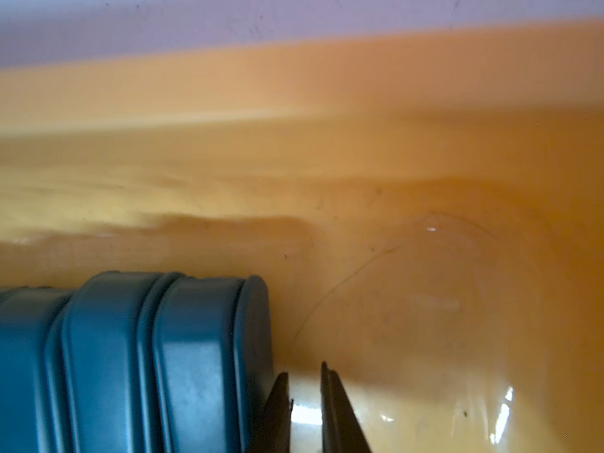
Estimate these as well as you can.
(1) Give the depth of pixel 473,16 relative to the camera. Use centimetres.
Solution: 8.7 centimetres.
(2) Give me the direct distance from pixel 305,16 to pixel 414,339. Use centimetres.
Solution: 11.3 centimetres.
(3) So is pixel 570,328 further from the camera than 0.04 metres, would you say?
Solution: Yes.
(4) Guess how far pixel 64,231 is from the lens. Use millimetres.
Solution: 115 millimetres.
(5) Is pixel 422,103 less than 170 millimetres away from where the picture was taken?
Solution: Yes.
